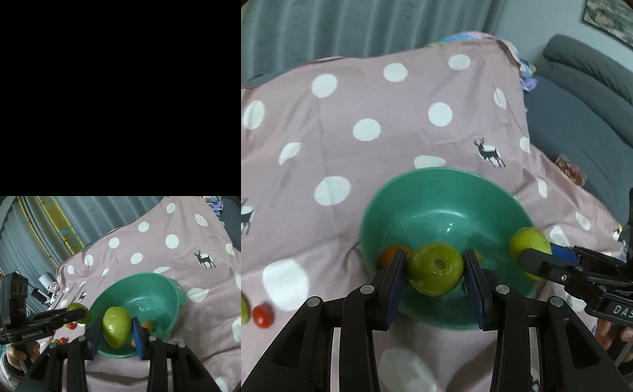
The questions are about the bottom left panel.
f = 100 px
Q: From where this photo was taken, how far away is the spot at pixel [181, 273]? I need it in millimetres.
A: 278 mm.
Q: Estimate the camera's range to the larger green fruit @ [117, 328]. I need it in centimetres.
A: 9.8 cm.
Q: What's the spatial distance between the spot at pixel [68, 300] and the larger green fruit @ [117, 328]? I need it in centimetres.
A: 55.5 cm.
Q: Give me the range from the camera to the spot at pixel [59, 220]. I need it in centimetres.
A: 72.0 cm.
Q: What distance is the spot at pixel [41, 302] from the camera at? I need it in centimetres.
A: 120.3 cm.
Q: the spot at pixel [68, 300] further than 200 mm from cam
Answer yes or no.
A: Yes.
